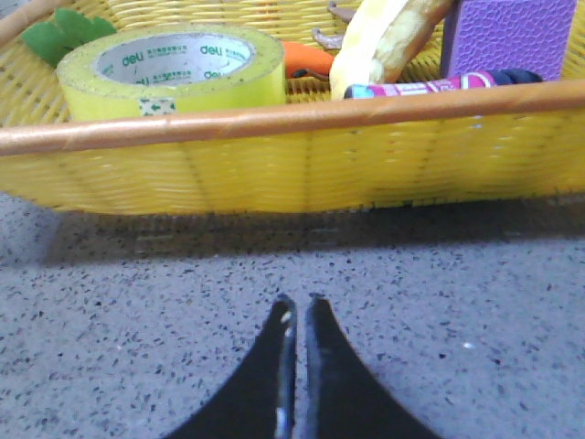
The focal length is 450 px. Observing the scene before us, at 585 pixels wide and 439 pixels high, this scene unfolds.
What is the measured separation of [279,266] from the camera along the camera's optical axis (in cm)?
18.7

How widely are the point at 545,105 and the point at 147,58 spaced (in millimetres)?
207

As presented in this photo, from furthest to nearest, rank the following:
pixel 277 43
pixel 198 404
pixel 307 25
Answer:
pixel 307 25 > pixel 277 43 > pixel 198 404

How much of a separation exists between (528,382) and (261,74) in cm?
16.0

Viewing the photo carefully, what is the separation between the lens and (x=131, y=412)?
0.461ft

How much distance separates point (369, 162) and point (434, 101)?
33 millimetres

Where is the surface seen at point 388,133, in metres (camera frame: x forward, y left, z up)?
(0.147, -0.031, 0.025)

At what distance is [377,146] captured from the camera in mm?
154

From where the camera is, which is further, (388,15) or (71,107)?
(388,15)

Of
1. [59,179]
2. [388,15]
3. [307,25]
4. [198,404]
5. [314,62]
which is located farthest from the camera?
[307,25]

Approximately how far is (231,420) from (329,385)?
18 mm

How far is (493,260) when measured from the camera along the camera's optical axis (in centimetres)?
18.5

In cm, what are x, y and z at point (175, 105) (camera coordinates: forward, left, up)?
(18.7, 5.0, 4.3)

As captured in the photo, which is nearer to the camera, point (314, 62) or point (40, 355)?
point (40, 355)

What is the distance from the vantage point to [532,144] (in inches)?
6.23

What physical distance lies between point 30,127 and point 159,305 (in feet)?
0.251

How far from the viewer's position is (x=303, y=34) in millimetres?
379

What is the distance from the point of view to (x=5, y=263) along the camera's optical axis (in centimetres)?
19.3

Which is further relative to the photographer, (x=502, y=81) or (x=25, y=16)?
(x=25, y=16)

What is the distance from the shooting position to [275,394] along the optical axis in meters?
0.074

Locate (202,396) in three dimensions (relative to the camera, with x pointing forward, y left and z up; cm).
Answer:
(14.4, 3.0, -5.9)

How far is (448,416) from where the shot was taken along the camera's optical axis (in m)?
0.136

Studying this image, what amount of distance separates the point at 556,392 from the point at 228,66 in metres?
0.221
